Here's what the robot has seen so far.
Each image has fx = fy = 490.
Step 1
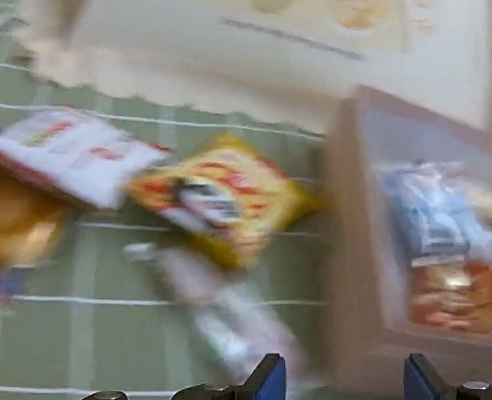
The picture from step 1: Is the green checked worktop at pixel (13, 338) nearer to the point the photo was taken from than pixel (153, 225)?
Yes

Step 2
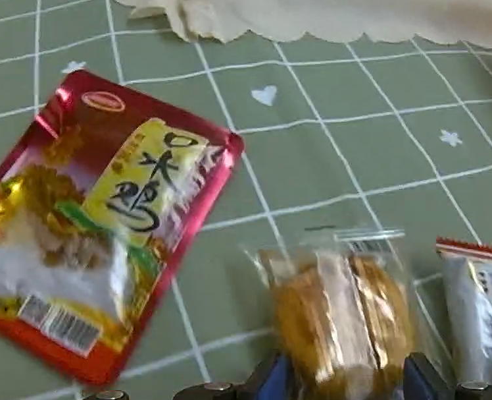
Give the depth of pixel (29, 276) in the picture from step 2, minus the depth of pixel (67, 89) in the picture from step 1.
-164 millimeters

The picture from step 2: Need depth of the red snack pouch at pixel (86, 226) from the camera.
Approximately 190 millimeters

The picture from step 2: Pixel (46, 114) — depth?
Approximately 215 millimeters

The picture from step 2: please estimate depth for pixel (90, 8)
Approximately 301 millimeters

